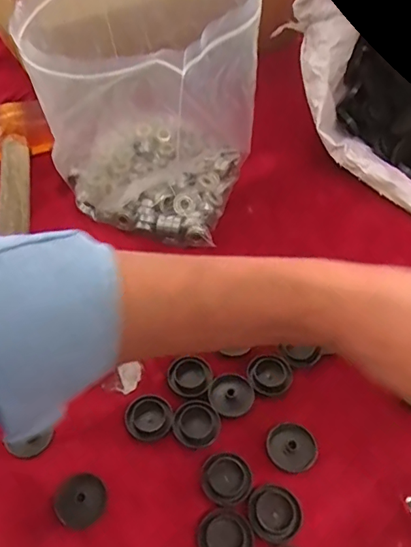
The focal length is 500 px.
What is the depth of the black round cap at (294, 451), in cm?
33.9
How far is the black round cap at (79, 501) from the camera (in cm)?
32.0
